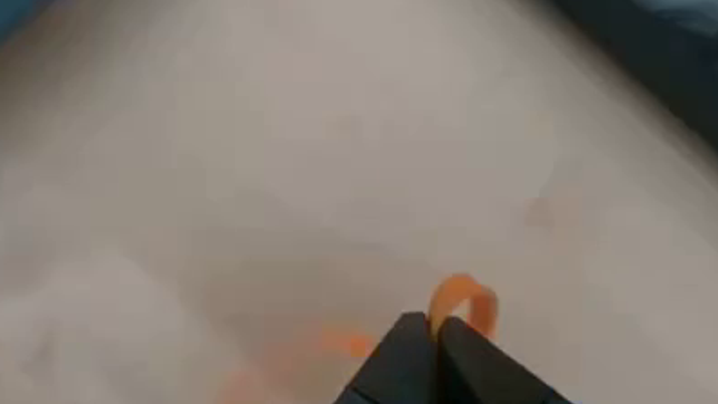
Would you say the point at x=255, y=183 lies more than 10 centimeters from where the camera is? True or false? true
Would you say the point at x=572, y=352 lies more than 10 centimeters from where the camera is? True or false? true
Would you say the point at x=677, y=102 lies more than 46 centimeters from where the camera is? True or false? false
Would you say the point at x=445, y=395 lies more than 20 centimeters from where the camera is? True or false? false
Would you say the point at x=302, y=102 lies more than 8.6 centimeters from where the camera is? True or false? true
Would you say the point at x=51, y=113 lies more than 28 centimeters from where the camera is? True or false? false
